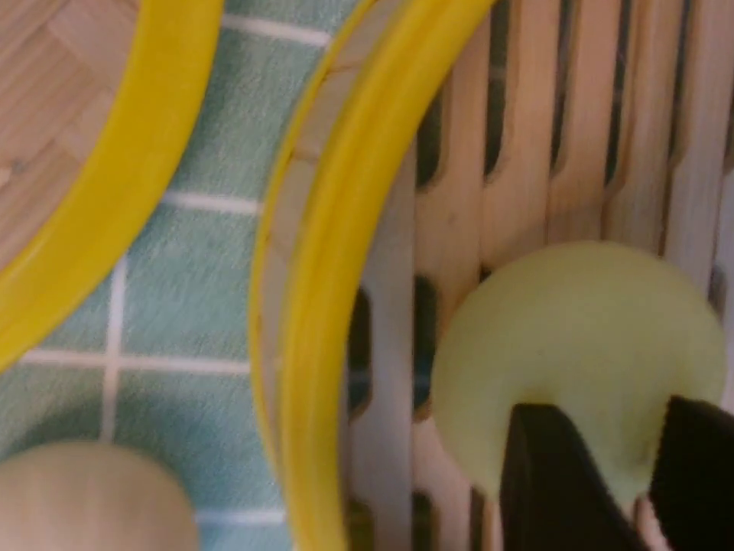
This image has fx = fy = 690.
1. From where this photo was taken, how far away is the surface at (x=265, y=113)?
The depth is 151 mm.
2. From where this photo was taken, how far away is the surface at (x=383, y=131)?
The depth is 101 mm.
3. From where this photo was taken, how far away is the surface at (x=658, y=428)?
The depth is 116 mm.
4. From where this photo was taken, how far away is the surface at (x=520, y=174)?
The depth is 142 mm.
